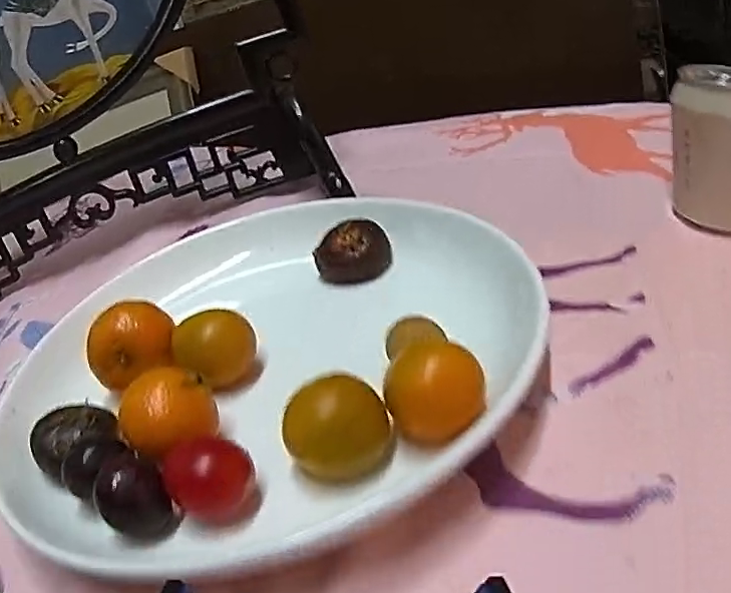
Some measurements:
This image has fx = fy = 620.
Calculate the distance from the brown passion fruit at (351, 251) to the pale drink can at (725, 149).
21.5 centimetres
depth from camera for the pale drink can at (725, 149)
29.2 centimetres
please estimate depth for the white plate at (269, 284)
35.1 centimetres
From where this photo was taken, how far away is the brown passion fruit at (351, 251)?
32.6 centimetres
